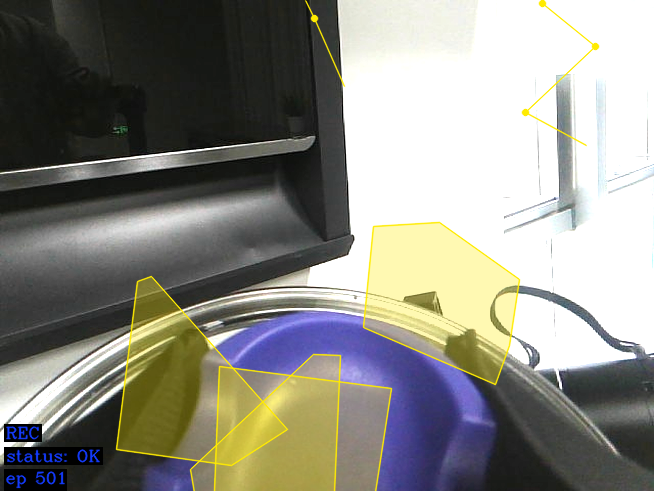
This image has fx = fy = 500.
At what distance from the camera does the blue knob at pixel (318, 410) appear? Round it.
Maybe 4 in.

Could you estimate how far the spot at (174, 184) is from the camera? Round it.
I'd estimate 18 in.

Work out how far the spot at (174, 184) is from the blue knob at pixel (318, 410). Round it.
15 in or so.

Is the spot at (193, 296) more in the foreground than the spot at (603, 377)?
No.

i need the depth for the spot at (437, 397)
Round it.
3 in.

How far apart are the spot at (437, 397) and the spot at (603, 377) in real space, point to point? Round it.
About 9 in.

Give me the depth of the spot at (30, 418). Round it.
Roughly 5 in from the viewpoint.

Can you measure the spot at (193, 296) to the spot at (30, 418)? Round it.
The distance is about 12 in.

